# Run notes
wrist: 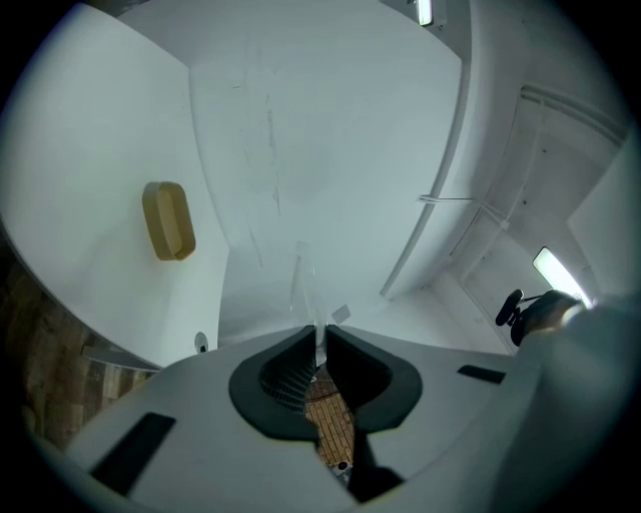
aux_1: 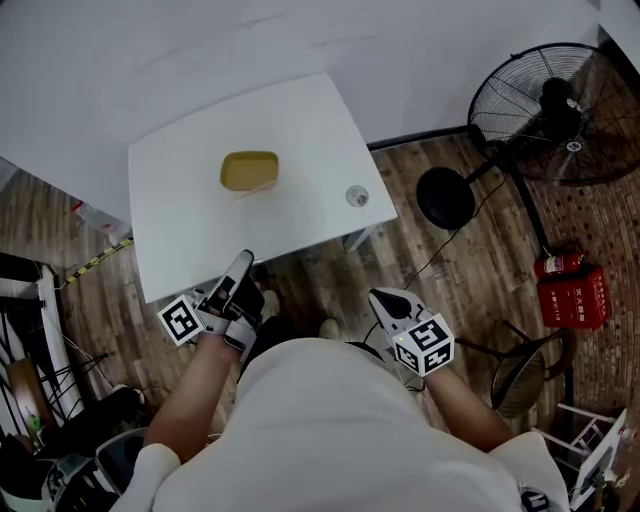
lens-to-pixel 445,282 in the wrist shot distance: 1.82 m
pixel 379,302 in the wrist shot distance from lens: 1.77 m
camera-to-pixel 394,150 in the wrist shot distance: 0.64 m
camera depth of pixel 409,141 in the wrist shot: 0.63 m
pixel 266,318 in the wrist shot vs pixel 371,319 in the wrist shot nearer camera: pixel 266,318 in the wrist shot
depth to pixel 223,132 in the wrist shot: 0.38 m
